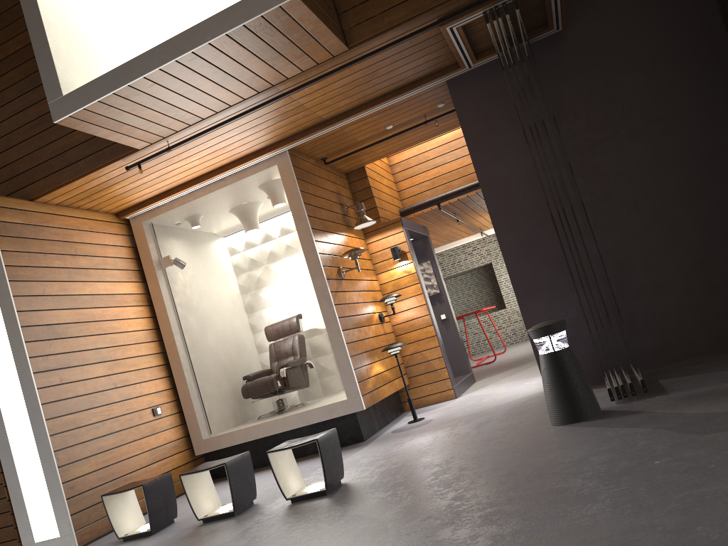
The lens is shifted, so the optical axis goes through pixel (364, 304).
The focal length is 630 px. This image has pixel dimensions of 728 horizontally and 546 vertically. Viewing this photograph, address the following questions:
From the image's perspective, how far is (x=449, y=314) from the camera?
29.1 feet

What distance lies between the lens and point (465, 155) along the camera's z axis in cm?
884

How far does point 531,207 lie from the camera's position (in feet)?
18.7

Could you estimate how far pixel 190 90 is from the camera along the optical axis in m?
4.63

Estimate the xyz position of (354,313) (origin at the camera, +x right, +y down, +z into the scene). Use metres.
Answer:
(-0.10, 0.09, 6.68)

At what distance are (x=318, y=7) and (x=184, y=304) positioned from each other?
390 cm

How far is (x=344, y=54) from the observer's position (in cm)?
479

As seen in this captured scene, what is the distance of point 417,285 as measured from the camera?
768cm

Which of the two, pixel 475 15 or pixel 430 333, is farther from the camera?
pixel 430 333

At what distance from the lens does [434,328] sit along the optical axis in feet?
25.1

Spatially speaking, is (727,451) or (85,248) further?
(85,248)

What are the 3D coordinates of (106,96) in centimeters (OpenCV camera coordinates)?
(-178, -144, 435)

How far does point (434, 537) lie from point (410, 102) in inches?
180

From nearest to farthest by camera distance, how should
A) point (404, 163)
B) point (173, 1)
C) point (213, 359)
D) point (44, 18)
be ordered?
1. point (44, 18)
2. point (173, 1)
3. point (213, 359)
4. point (404, 163)

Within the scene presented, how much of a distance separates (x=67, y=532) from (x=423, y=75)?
4903 mm

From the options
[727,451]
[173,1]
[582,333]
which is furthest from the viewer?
[173,1]

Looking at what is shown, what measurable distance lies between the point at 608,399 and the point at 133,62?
411 cm

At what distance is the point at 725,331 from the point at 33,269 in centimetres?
594

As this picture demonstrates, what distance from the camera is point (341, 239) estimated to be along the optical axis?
23.1ft

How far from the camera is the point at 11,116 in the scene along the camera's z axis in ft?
19.1

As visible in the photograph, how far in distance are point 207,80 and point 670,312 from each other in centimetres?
417

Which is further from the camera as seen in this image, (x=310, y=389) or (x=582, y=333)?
(x=310, y=389)

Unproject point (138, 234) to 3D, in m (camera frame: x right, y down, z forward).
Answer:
(-2.48, -0.77, 6.91)
